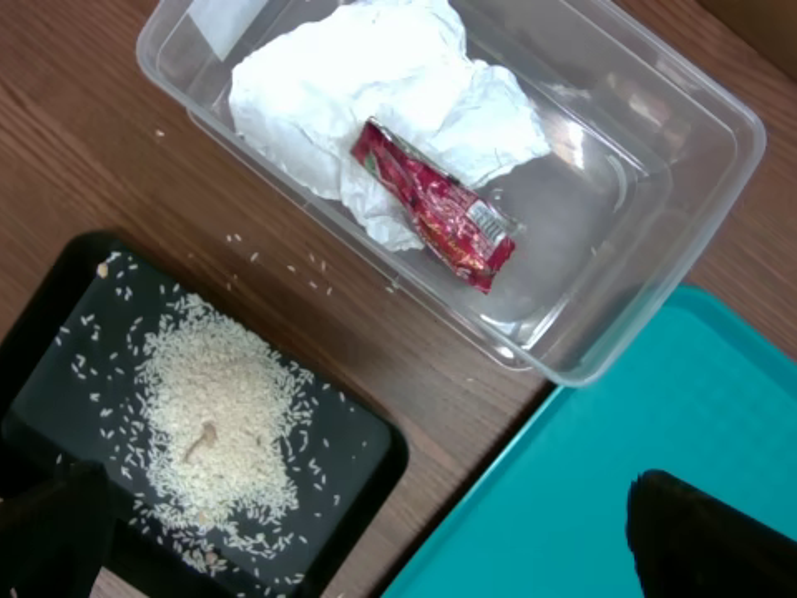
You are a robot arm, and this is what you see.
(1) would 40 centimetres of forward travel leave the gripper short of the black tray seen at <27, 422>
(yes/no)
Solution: no
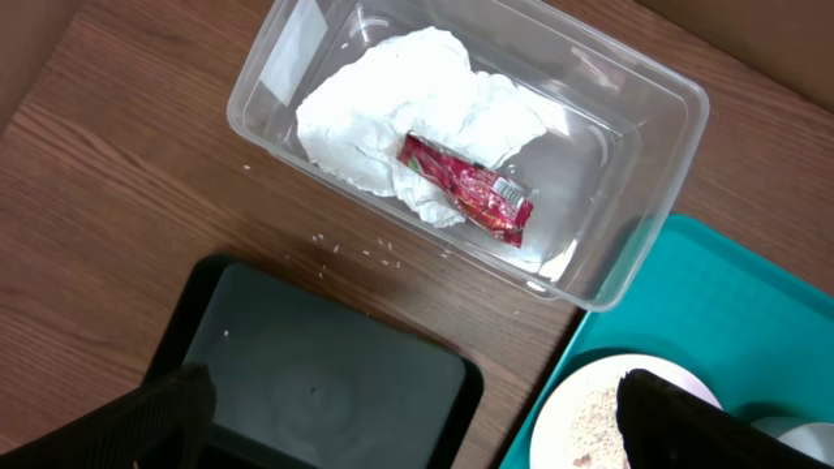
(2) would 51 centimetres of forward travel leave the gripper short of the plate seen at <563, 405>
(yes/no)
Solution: no
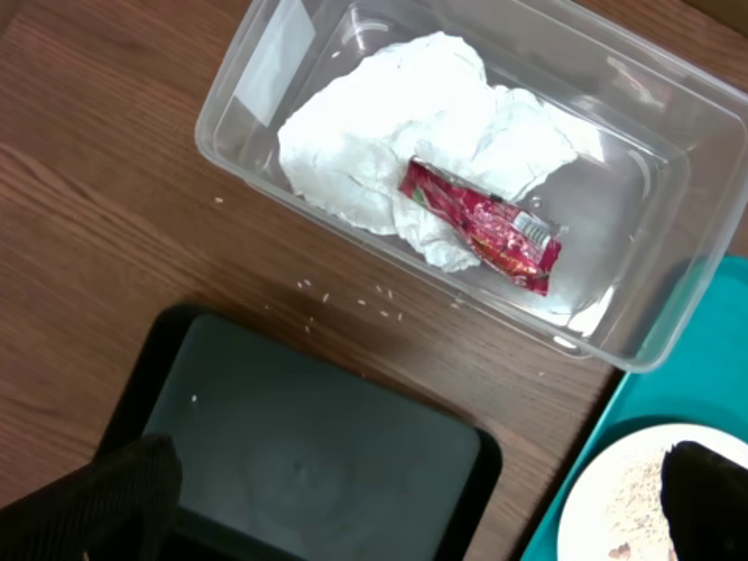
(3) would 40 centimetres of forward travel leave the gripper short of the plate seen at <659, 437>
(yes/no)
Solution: no
